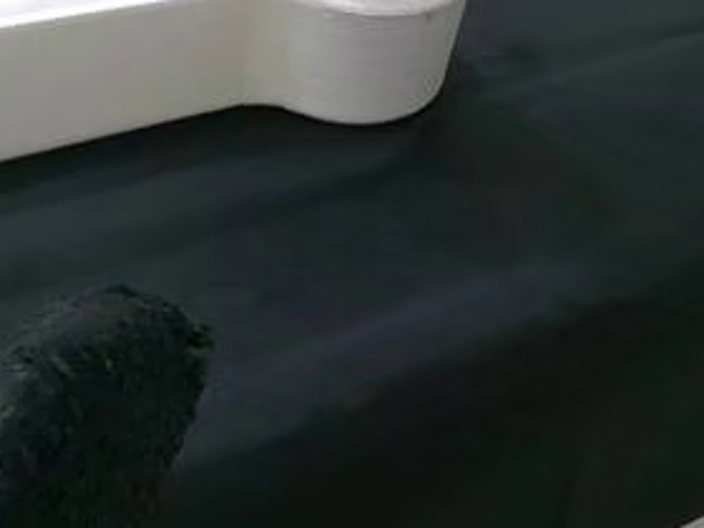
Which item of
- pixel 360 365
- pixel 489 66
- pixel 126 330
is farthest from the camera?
pixel 489 66

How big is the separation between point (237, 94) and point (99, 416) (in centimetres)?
22.0

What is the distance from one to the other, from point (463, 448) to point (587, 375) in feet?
0.13

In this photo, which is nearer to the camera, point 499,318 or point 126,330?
point 126,330

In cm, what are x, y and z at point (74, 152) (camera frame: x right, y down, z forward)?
(-7.5, -3.1, 28.2)

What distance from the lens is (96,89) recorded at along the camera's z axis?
27.3 centimetres

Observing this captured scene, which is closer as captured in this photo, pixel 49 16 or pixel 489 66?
pixel 49 16

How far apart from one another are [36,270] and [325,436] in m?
0.08

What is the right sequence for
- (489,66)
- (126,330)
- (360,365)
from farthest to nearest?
(489,66) > (360,365) > (126,330)

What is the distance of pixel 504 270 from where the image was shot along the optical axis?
260 millimetres

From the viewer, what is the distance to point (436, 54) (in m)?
0.29

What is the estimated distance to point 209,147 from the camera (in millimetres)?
285

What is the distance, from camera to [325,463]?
23.4cm

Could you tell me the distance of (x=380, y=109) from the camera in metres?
0.29

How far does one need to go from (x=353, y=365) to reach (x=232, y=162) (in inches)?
2.94

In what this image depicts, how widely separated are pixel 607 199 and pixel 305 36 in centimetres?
9.5

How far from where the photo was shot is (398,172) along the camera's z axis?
0.931 feet

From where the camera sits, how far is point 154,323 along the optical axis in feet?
0.31

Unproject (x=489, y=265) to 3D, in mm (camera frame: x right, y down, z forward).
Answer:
(35, 0, 261)

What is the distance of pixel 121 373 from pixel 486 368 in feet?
0.56

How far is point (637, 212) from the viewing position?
28.1cm

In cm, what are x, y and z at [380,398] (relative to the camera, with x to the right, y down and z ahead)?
(0.7, 3.1, 23.7)
